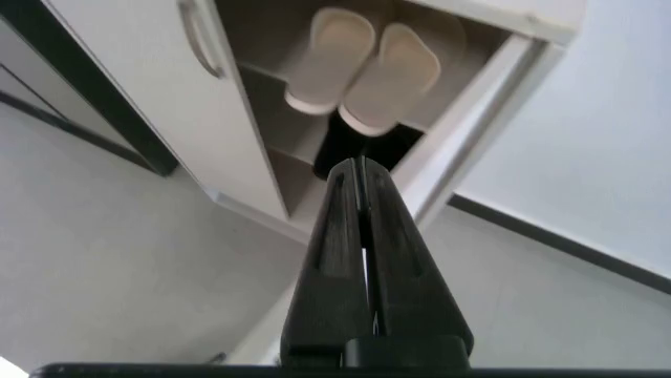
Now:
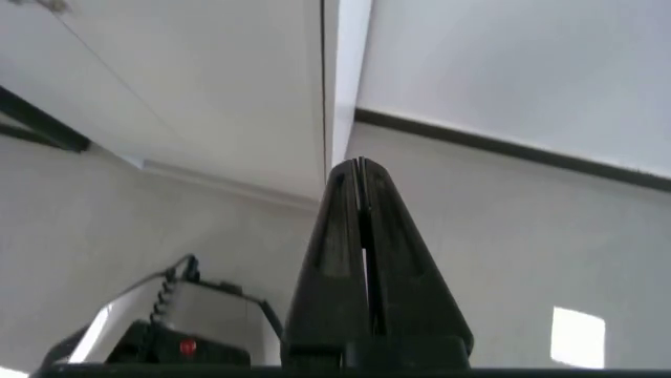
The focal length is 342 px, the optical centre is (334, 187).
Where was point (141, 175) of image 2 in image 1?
[214, 208]
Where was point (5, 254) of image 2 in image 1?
[81, 257]
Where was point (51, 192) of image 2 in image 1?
[133, 208]
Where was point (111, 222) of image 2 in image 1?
[178, 246]
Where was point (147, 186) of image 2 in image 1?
[217, 219]
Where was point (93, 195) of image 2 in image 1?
[168, 218]
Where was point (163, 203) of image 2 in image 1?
[228, 237]
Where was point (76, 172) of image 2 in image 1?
[157, 194]
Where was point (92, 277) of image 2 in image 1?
[150, 295]
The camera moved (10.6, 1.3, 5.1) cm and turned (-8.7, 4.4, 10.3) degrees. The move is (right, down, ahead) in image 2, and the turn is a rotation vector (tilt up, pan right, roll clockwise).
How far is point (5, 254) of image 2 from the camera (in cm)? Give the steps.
In image 1: (81, 257)
Lens distortion: small
With the camera's turn undone = (81, 257) rotated by (8.7, -4.4, -10.3) degrees = (59, 254)
Parallax in x = 59 - 5 = 54 px
Pixels from centre = 59 - 334 = -275 px
Depth = (focal length * move right - pixels from centre * move ahead) / parallax = (342 * 10.6 - (-275) * 5.1) / 54 = (3625.2 - (-1402.5)) / 54 = 5027.7 / 54 = 93.1 cm
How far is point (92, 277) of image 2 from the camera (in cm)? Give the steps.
In image 1: (150, 295)
Lens distortion: small
With the camera's turn undone = (150, 295) rotated by (8.7, -4.4, -10.3) degrees = (142, 277)
Parallax in x = 142 - 92 = 50 px
Pixels from centre = 142 - 334 = -192 px
Depth = (focal length * move right - pixels from centre * move ahead) / parallax = (342 * 10.6 - (-192) * 5.1) / 50 = (3625.2 - (-979.2)) / 50 = 4604.4 / 50 = 92.1 cm
